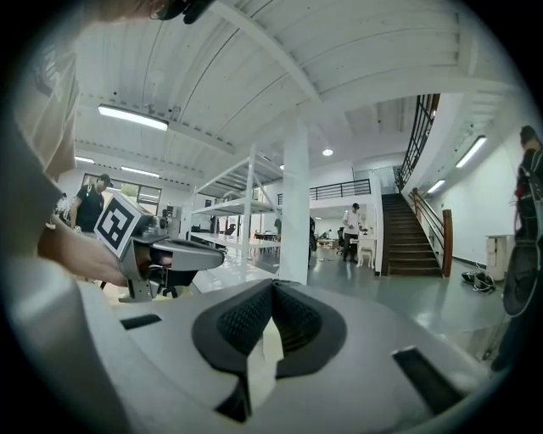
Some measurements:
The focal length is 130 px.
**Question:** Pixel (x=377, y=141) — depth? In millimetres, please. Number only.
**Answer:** 4511

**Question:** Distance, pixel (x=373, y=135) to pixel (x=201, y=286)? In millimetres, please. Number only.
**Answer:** 7719

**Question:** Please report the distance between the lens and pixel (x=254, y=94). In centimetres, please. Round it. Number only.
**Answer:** 135

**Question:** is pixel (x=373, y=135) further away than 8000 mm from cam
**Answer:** Nope.

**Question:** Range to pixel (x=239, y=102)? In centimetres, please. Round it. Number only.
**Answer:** 146

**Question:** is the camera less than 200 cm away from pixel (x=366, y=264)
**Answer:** Nope.

